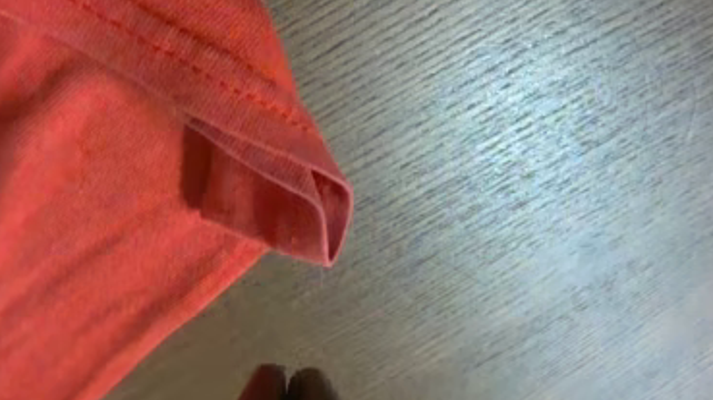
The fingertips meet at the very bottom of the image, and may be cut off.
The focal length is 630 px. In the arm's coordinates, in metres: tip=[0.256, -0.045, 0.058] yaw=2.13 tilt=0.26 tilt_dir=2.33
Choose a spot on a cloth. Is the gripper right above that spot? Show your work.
Cloth: pixel (2, 153)
Going straight down, the gripper lands at: (218, 212)
Gap right in the picture: about -0.047 m
Gap up in the picture: about 0.019 m
Picture right, in the arm's axes = (cos(yaw), sin(yaw)) = (cos(2.13), sin(2.13)) = (-0.531, 0.848)
Picture up, in the arm's axes = (-sin(yaw), cos(yaw)) = (-0.848, -0.531)
Move = gap right * picture right + gap up * picture up = -0.047 * (-0.531, 0.848) + 0.019 * (-0.848, -0.531) = (0.009, -0.050) m
Target = tip + move = (0.256, -0.045) + (0.009, -0.050) = (0.265, -0.095) m
Distance to move = sqrt(0.009^2 + (-0.050)^2) = 0.051 m
Lined up (within 0.02 m)? 0.051 >= 0.02, so no
